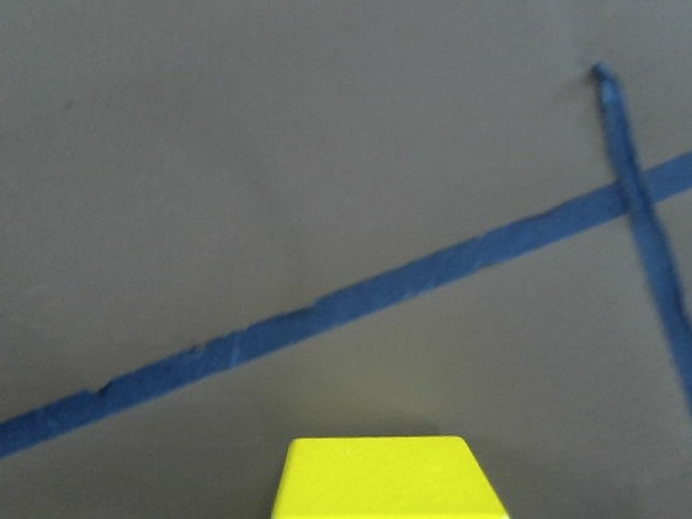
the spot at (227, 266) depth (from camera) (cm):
16
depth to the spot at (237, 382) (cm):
17
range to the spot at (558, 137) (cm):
17
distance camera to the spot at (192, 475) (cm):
17
